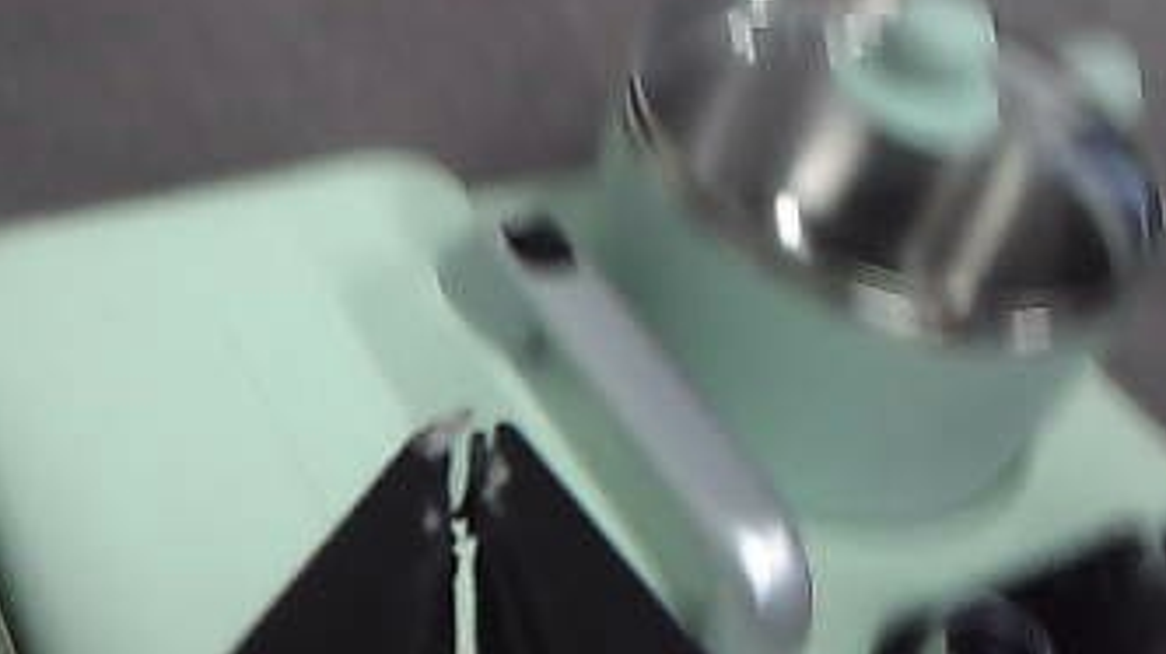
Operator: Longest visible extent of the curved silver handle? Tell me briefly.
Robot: The actual length of the curved silver handle is close to 128 millimetres.
